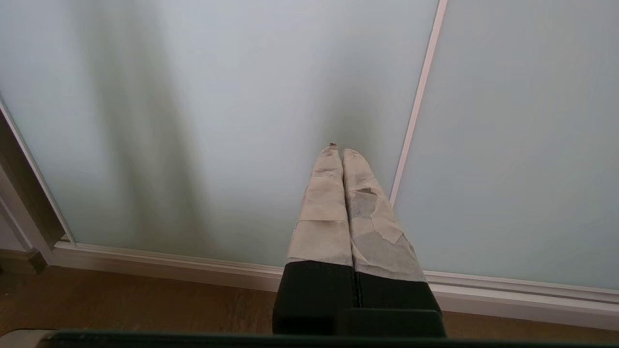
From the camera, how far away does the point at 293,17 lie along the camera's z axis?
499mm

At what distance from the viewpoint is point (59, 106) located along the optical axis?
0.624 metres

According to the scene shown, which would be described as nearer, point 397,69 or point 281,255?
point 397,69

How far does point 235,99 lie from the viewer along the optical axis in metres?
0.585

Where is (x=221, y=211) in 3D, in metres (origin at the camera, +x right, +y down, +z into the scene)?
(-0.216, 0.088, 0.748)

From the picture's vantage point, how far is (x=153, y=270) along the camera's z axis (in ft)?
2.881

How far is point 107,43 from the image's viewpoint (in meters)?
0.545

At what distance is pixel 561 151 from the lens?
589 mm

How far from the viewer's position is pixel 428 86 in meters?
0.542

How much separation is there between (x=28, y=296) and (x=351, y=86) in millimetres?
992

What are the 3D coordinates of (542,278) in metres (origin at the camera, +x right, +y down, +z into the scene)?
(0.605, 0.271, 0.808)

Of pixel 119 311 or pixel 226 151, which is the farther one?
pixel 119 311

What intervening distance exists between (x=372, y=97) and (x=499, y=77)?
212 mm

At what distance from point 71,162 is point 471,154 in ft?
2.838

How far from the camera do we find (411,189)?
0.668 metres

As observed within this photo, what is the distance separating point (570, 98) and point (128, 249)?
1.070 metres

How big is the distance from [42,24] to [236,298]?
0.721 metres

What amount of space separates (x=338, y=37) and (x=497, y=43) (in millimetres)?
254

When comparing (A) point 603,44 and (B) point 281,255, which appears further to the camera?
(B) point 281,255

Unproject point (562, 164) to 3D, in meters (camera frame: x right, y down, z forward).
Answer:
(0.491, -0.021, 0.606)

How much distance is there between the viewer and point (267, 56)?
0.536 meters
